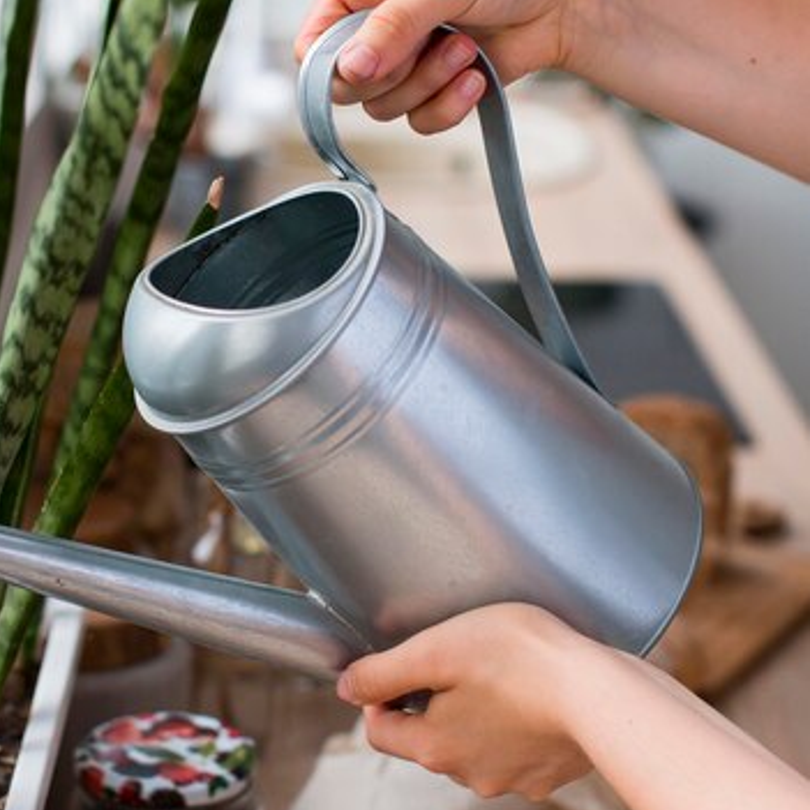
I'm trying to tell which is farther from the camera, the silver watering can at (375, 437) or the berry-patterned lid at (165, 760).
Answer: the berry-patterned lid
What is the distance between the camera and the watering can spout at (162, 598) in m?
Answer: about 1.020 meters
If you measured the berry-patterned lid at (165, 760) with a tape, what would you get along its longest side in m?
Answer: about 0.072 meters
